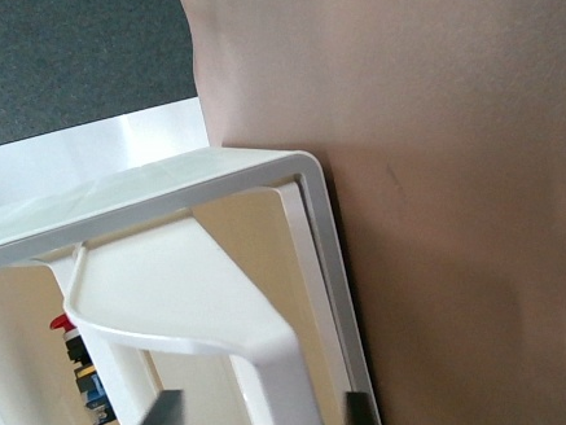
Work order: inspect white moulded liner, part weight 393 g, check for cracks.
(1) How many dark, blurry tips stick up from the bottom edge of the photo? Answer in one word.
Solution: Two
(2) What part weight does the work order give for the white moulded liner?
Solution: The work order gives a part weight of 393 g.
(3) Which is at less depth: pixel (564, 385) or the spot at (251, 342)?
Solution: The spot at (251, 342), by the look of it.
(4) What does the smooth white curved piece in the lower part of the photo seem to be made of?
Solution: Probably plastic
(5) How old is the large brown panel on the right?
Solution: Can't tell from the photo
